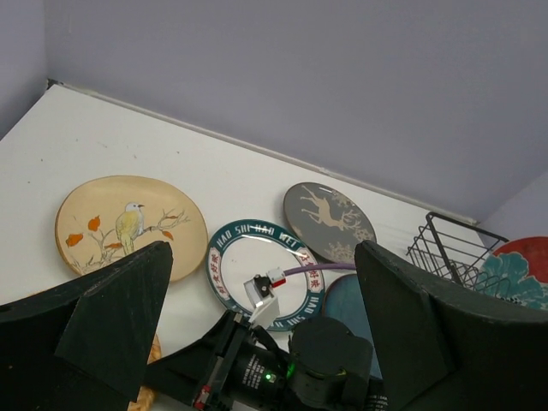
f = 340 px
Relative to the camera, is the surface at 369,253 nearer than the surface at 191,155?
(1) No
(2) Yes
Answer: 2
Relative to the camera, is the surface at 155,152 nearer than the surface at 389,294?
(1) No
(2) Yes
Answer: 1
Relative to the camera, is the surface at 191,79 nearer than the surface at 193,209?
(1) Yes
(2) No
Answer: 2
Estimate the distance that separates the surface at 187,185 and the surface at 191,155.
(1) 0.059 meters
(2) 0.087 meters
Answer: 2
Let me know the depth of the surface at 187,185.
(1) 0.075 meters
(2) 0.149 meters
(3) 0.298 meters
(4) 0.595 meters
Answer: 4
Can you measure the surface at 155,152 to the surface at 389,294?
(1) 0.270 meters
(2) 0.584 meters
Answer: 2
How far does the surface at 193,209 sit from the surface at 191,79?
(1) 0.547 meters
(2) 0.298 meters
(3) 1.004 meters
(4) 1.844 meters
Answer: 2
